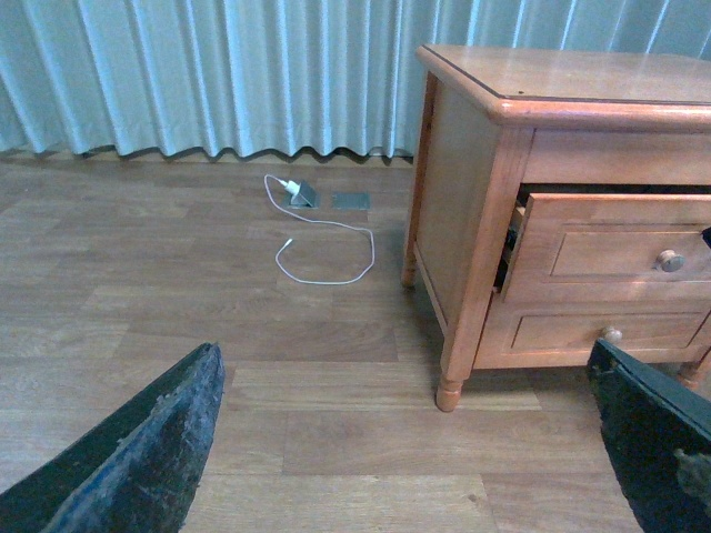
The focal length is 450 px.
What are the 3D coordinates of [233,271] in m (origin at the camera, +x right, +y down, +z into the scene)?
(-0.293, -0.003, 1.074)

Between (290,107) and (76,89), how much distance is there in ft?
2.418

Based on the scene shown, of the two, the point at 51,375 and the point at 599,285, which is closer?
the point at 599,285

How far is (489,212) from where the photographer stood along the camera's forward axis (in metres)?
0.512

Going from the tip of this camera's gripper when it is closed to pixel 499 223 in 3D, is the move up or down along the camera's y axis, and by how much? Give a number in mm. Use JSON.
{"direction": "up", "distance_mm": 79}

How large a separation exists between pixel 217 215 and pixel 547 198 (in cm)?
102.8

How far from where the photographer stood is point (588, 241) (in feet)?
1.793

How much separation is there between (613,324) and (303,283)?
643mm

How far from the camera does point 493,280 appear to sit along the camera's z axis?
0.570 metres

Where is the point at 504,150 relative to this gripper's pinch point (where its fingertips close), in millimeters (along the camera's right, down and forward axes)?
(150, -151, 366)

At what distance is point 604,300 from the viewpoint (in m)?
0.605

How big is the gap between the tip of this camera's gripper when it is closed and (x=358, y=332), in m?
0.813

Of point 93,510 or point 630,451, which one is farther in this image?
point 630,451

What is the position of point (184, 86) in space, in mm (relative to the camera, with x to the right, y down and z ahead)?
(-591, -649, 1531)

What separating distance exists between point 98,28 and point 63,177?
19.85 inches

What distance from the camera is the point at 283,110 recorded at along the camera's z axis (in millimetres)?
1584

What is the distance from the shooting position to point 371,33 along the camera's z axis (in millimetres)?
1461

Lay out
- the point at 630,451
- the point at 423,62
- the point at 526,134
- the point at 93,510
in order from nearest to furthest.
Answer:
the point at 93,510 < the point at 630,451 < the point at 526,134 < the point at 423,62

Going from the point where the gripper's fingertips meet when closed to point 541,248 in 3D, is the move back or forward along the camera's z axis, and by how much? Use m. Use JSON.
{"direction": "forward", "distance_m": 0.445}

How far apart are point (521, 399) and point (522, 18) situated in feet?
4.090

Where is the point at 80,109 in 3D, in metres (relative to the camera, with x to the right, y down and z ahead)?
(-0.973, -0.579, 1.556)

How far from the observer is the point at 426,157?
32.43 inches

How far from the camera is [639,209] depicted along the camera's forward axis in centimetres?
52.5

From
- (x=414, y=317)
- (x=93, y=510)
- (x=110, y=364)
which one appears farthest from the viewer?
(x=414, y=317)

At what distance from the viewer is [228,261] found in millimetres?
1110

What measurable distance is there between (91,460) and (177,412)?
17mm

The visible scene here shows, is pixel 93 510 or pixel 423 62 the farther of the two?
pixel 423 62
